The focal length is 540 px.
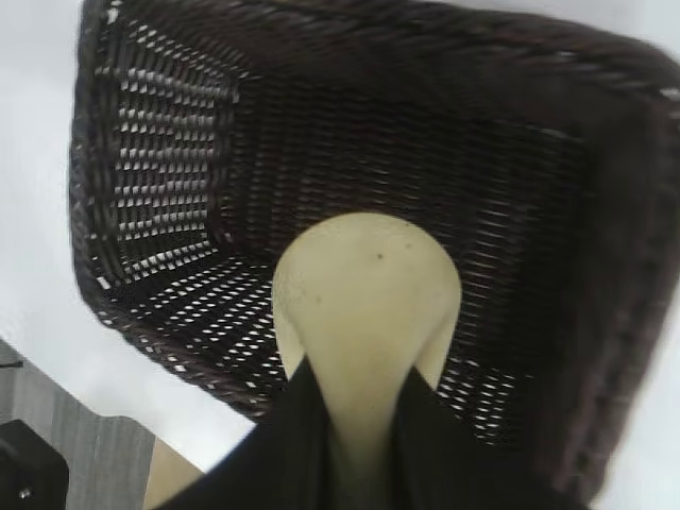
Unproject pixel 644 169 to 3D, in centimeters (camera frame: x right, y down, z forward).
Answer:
(8.9, -2.2, 16.3)

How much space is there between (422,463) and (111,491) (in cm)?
195.8

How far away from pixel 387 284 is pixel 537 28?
0.364 ft

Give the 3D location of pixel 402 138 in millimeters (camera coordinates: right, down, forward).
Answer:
(32, -58, 301)

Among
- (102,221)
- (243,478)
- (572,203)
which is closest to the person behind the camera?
(243,478)

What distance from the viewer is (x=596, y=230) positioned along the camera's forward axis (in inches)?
9.01

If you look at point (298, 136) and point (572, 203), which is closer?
point (572, 203)

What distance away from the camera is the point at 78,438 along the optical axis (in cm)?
178.7

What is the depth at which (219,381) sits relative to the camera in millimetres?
273

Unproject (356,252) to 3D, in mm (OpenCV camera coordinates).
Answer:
(3, 2, 113)

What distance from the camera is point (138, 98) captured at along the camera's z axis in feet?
1.025

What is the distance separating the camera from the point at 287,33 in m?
0.234

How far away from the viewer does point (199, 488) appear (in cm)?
6.8

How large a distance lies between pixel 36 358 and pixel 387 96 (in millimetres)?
415

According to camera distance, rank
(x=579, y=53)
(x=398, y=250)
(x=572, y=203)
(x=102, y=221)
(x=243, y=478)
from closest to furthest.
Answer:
(x=243, y=478) < (x=398, y=250) < (x=579, y=53) < (x=572, y=203) < (x=102, y=221)

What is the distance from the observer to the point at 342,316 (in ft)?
0.345

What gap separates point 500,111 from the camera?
253 millimetres

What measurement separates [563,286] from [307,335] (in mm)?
194

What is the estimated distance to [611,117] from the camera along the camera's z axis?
0.193 meters

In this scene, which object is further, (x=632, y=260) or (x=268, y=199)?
(x=268, y=199)

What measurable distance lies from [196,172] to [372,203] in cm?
12.2

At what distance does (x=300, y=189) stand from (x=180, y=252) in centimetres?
9.0

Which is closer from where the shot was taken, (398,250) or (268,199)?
(398,250)
